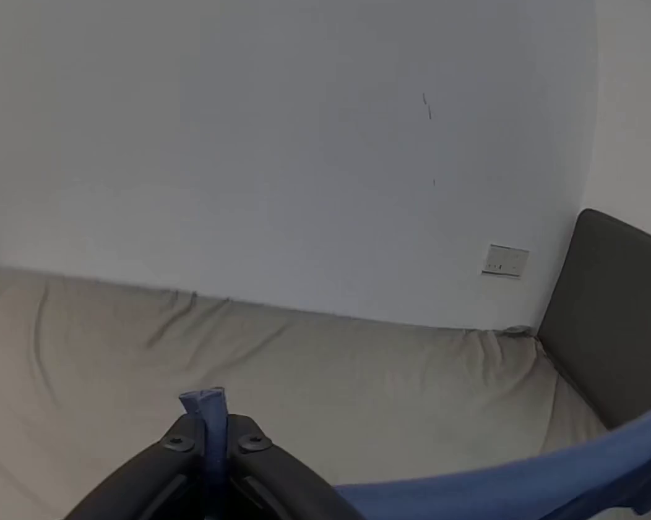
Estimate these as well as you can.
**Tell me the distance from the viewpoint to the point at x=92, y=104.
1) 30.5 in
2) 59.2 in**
1

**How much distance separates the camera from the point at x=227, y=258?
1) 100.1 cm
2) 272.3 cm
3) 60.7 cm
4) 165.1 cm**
1

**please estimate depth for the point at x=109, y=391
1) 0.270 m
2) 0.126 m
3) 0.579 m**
3

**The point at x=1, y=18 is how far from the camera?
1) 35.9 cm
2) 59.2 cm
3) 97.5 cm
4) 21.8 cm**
2

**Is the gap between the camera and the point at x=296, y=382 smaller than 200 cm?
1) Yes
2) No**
1

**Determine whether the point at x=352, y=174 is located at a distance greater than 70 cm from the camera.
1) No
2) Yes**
2

